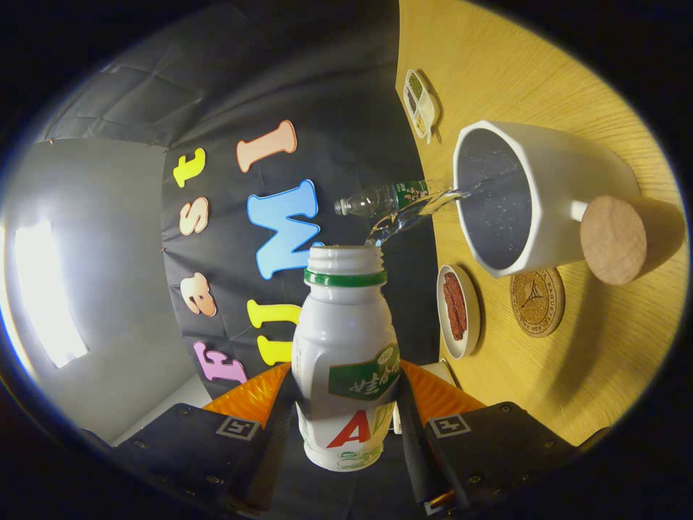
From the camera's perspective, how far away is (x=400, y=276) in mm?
762

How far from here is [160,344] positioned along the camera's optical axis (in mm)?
1386

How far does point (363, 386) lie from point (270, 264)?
0.84 metres

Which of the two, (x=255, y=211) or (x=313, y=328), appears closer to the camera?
(x=313, y=328)

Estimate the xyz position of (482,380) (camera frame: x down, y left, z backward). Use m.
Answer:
(0.225, -0.224, -0.292)

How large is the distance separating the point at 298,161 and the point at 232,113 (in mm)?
485

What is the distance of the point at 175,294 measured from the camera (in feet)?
3.57

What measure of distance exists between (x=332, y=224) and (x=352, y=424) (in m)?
0.74

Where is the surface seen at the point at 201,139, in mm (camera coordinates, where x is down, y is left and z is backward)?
(-695, 716, -856)

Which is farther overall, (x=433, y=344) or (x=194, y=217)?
(x=194, y=217)

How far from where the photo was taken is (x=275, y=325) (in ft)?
2.95

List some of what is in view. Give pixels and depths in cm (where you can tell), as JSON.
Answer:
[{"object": "divided dish", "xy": [421, 105], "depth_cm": 37.2}, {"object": "thin clear stream", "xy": [417, 209]}, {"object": "white cup", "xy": [558, 188]}, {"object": "white juice bottle", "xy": [345, 347], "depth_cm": 9.3}, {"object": "wooden table", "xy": [601, 361]}, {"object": "round cork coaster", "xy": [536, 302]}]

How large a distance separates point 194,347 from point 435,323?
50.15 inches

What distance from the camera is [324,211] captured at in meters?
0.79

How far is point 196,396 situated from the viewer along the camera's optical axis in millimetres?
1341

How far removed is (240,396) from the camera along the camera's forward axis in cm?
8.6

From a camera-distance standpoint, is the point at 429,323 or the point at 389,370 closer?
the point at 389,370

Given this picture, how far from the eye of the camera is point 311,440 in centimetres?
10.3
